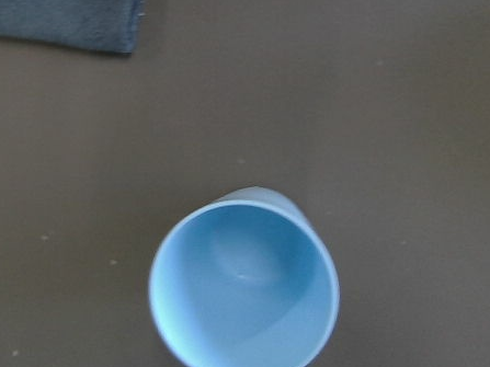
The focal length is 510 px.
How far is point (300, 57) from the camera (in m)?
0.280
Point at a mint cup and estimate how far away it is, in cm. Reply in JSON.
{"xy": [243, 283], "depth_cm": 28.4}
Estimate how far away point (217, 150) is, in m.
0.290
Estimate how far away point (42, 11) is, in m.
0.294
